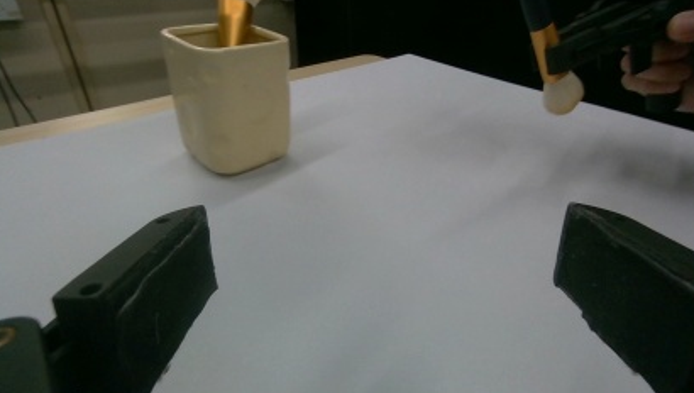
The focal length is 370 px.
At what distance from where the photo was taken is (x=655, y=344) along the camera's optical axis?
0.066 meters

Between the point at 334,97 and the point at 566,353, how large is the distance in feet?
1.298

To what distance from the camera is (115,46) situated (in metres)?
1.285

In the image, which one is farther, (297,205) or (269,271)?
(297,205)

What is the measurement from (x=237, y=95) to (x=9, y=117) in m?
1.292

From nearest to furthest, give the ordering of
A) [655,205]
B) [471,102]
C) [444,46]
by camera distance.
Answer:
[655,205] < [471,102] < [444,46]

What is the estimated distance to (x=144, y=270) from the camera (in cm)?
6.6

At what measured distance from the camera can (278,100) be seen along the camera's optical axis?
31.1 cm

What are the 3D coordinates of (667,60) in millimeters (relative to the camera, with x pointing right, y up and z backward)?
(267, 113, -302)

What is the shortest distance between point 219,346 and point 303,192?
5.81 inches

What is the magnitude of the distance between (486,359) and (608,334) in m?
0.134

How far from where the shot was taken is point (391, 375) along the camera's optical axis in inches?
7.28

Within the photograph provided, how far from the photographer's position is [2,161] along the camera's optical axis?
31.6cm

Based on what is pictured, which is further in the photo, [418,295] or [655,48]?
[655,48]

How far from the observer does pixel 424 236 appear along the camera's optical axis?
0.900 feet

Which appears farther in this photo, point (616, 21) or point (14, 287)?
point (616, 21)

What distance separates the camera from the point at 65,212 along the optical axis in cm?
27.0

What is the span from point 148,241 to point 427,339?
0.559 ft

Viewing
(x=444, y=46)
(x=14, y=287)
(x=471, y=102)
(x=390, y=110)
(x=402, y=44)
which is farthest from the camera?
(x=402, y=44)

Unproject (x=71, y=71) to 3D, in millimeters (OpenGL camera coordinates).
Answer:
(-916, 414, -1211)

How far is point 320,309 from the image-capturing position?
21.5cm

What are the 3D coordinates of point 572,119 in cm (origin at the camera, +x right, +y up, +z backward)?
(30.3, 10.4, -48.9)

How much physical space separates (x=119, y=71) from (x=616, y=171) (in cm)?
152.3
